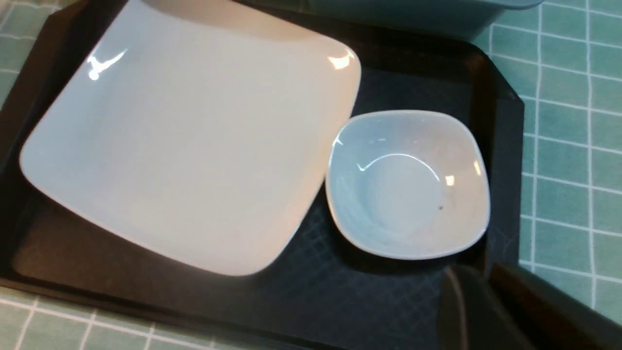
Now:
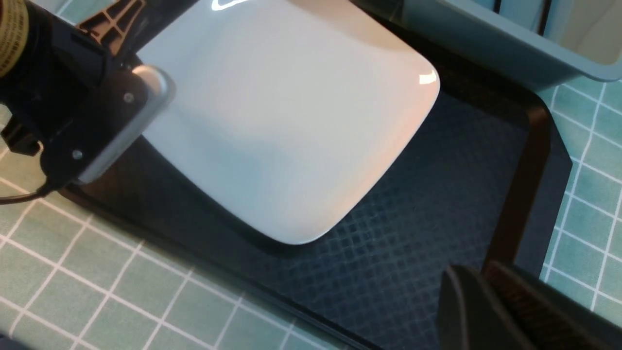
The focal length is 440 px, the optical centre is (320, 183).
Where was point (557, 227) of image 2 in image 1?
[529, 174]
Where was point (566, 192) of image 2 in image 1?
[528, 134]
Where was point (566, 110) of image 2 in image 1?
[507, 50]
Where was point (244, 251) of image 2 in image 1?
[203, 291]
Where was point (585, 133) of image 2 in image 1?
[533, 68]
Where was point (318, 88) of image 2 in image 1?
[241, 101]
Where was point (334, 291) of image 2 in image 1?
[309, 308]
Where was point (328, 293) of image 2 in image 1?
[303, 311]
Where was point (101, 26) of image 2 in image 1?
moved
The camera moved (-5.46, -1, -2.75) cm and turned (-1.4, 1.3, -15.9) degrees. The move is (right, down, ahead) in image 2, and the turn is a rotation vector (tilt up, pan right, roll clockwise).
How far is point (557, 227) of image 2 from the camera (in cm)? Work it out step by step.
Match in image 1: (529, 174)
Lens distortion: small
With the camera's turn undone = (529, 174) rotated by (1.4, -1.3, 15.9) degrees = (513, 219)
Parallax in x = 513 - 557 = -44 px
Pixels from centre = 513 - 320 = 193 px
Depth = (focal length · move right - pixels from centre · move ahead) / parallax = (440 · (-5.46) - 193 · (-2.75)) / (-44) = (-2402.4 - (-530.75)) / (-44) = -1871.65 / (-44) = 42.5 cm
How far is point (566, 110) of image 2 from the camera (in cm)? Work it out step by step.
Match in image 1: (507, 50)
Lens distortion: small
With the camera's turn undone = (507, 50) rotated by (1.4, -1.3, 15.9) degrees = (527, 95)
Parallax in x = 527 - 566 = -39 px
Pixels from centre = 527 - 320 = 207 px
Depth = (focal length · move right - pixels from centre · move ahead) / parallax = (440 · (-5.46) - 207 · (-2.75)) / (-39) = (-2402.4 - (-569.25)) / (-39) = -1833.15 / (-39) = 47.0 cm
